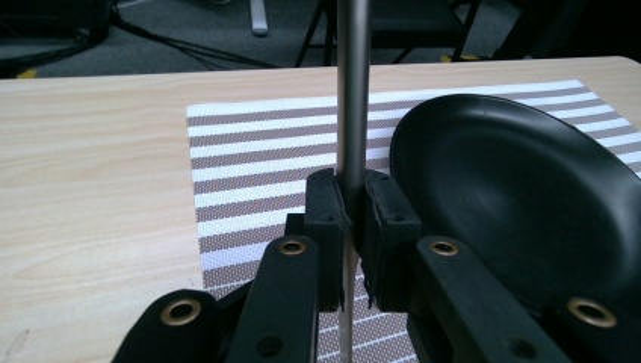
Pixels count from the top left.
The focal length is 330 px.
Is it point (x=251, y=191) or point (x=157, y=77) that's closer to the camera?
point (x=251, y=191)
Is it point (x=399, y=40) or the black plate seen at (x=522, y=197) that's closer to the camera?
black plate seen at (x=522, y=197)
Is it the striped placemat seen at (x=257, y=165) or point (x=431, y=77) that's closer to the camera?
striped placemat seen at (x=257, y=165)
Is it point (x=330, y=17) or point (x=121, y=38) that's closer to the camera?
point (x=330, y=17)
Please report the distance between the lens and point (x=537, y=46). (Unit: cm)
130.9
